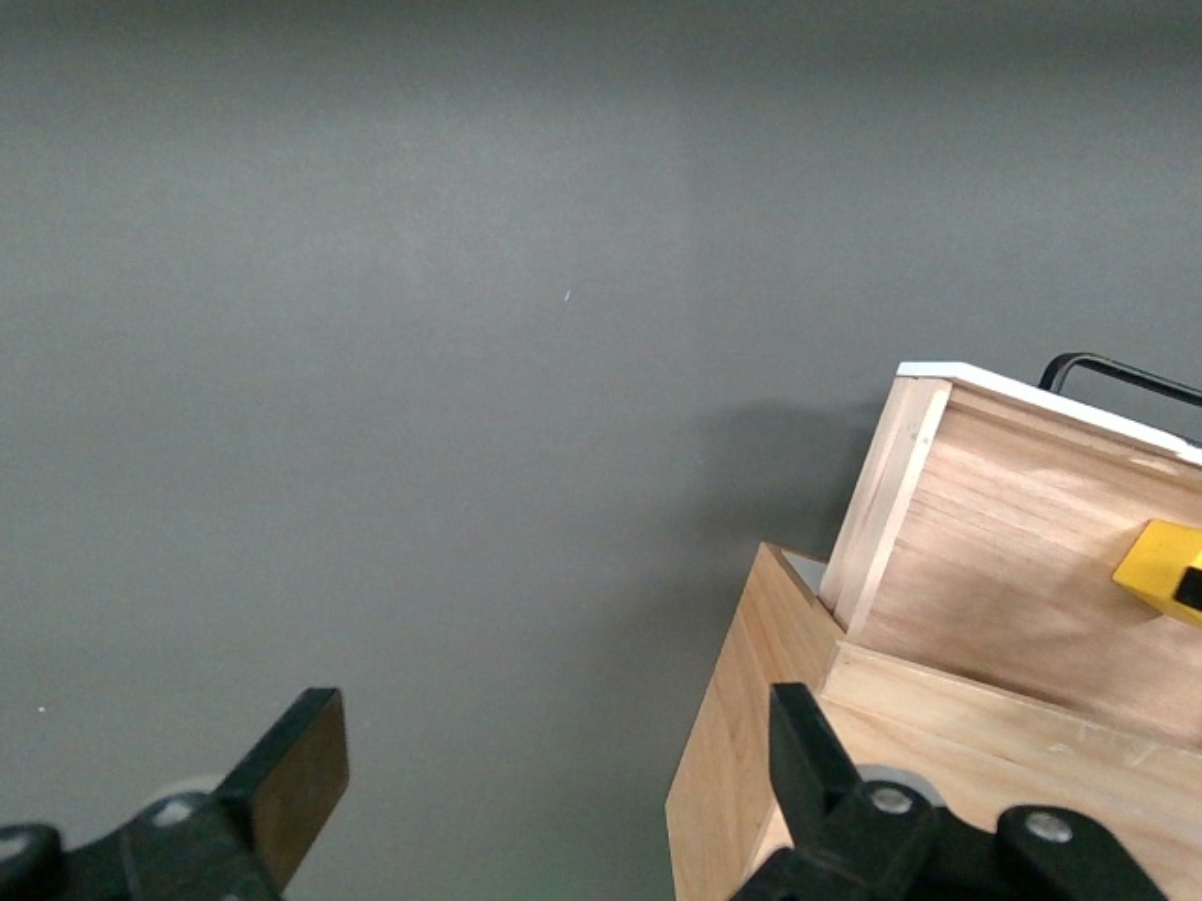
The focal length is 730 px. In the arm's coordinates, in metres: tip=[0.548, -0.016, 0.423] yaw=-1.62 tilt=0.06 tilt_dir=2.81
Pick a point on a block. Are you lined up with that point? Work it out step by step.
Block: pixel (1165, 569)
Going straight down, the gripper lands at: (602, 458)
Error right in the image ≈ 0.346 m
Error up in the image ≈ -0.054 m
Image right, in the arm's axes = (cos(yaw), sin(yaw)) = (cos(-1.62), sin(-1.62)) = (-0.049, -0.999)
Image up, in the arm's axes = (-sin(yaw), cos(yaw)) = (0.999, -0.049)
Move = error right × image right + error up × image up = 0.346 × (-0.049, -0.999) + (-0.054) × (0.999, -0.049) = (-0.071, -0.343) m
Goal = tip + move = (0.548, -0.016) + (-0.071, -0.343) = (0.477, -0.359) m
Length of the move = √((-0.071)² + (-0.343)²) = 0.350 m
Lined up (within 0.02 m)? 0.350 ≥ 0.02, so no
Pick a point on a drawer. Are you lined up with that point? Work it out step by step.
Drawer: pixel (1015, 545)
Going straight down, the gripper lands at: (602, 458)
Error right in the image ≈ 0.273 m
Error up in the image ≈ -0.047 m
Image right, in the arm's axes = (cos(yaw), sin(yaw)) = (cos(-1.62), sin(-1.62)) = (-0.049, -0.999)
Image up, in the arm's axes = (-sin(yaw), cos(yaw)) = (0.999, -0.049)
Move = error right × image right + error up × image up = 0.273 × (-0.049, -0.999) + (-0.047) × (0.999, -0.049) = (-0.060, -0.270) m
Goal = tip + move = (0.548, -0.016) + (-0.060, -0.270) = (0.488, -0.286) m
Length of the move = √((-0.060)² + (-0.270)²) = 0.277 m
Lined up (within 0.02 m)? 0.277 ≥ 0.02, so no
